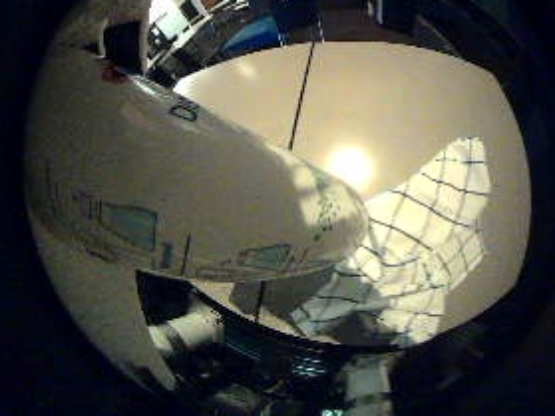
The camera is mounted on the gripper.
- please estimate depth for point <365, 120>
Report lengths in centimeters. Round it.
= 25
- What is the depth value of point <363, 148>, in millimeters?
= 246
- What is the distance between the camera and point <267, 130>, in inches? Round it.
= 13
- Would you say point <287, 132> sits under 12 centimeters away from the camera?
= No
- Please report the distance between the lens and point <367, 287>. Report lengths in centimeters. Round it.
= 20
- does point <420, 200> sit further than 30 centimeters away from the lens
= No
